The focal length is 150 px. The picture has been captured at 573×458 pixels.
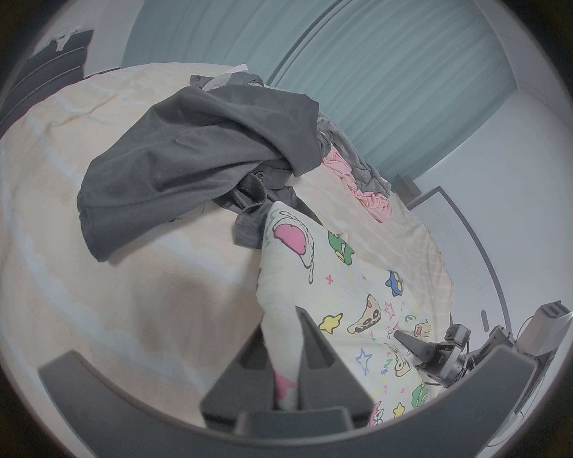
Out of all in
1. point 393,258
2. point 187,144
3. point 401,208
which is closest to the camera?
point 187,144

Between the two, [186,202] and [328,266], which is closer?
[186,202]

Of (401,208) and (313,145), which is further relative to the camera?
(401,208)

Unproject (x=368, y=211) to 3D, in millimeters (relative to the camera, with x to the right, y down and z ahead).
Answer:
(252, -53, 439)

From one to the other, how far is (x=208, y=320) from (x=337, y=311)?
0.098m

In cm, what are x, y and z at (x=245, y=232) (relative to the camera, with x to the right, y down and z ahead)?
(-3.6, 0.3, 13.5)

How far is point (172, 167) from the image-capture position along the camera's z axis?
0.088 m

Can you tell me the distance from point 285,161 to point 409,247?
755 millimetres

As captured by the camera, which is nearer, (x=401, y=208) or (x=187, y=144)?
(x=187, y=144)

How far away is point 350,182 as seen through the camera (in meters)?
0.441

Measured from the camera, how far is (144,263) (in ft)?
0.266

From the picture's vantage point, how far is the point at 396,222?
659 millimetres

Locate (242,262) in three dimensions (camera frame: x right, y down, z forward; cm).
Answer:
(-3.7, 2.9, 12.9)

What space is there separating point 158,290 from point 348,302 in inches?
5.77

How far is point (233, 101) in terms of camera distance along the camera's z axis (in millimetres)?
116

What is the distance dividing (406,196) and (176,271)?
6.411ft

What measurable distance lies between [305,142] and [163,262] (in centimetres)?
17.5

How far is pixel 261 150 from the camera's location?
5.02 inches

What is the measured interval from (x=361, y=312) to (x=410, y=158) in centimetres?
189.9

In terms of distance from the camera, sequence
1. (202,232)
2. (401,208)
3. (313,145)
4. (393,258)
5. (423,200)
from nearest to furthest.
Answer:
(202,232), (313,145), (393,258), (401,208), (423,200)

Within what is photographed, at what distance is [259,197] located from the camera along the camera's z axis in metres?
0.147

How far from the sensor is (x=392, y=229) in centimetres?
55.0

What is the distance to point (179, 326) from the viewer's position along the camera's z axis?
0.077 metres
